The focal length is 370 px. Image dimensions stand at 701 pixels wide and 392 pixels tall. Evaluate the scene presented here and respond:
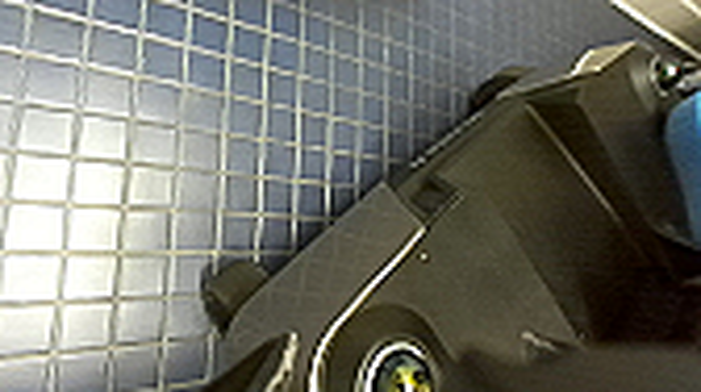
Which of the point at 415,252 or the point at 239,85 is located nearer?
the point at 415,252

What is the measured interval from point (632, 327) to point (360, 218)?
0.331m

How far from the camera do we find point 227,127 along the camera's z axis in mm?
501

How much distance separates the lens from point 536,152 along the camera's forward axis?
433 millimetres

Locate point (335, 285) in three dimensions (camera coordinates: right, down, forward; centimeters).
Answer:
(-0.6, 6.3, 29.1)

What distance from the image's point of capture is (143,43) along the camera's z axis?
45.9 cm

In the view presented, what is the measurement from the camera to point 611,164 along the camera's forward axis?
0.423 meters

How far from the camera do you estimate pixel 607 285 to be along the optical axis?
0.415 metres

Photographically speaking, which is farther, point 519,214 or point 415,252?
point 519,214

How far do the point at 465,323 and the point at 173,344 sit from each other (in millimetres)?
345

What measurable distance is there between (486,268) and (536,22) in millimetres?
801

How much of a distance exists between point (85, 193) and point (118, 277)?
0.101 m

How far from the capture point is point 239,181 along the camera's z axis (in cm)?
50.3

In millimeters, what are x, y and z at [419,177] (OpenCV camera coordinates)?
(77, -29, 383)

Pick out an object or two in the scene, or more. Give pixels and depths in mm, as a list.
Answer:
- sponge [682,135]: 443 mm

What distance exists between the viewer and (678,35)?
1255 mm

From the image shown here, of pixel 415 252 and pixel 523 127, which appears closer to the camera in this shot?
pixel 415 252

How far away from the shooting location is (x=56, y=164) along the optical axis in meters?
0.408
